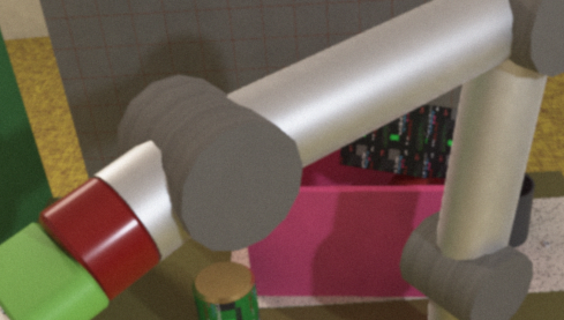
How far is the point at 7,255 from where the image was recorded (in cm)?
44.9

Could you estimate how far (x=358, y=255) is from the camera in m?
0.89

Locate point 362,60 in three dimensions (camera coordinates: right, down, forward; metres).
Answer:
(0.060, -0.073, 0.508)

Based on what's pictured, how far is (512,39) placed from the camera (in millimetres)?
558

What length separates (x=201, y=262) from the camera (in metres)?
1.02

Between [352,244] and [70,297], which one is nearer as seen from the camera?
[70,297]

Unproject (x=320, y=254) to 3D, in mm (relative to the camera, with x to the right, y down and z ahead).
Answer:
(50, 123, 892)

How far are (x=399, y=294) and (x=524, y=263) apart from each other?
25.7 cm

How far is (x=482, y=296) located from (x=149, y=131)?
37.2 cm

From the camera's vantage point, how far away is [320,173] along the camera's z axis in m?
1.05

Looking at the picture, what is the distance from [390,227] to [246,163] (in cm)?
44.3

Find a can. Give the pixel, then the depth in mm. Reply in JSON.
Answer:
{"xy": [228, 313], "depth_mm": 788}

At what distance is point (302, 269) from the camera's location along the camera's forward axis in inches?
35.73

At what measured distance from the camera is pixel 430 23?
1.747 feet

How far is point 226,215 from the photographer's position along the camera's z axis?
459 mm

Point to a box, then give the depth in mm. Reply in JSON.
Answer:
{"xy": [407, 144], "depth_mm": 875}

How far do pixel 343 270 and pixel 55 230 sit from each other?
53.3cm
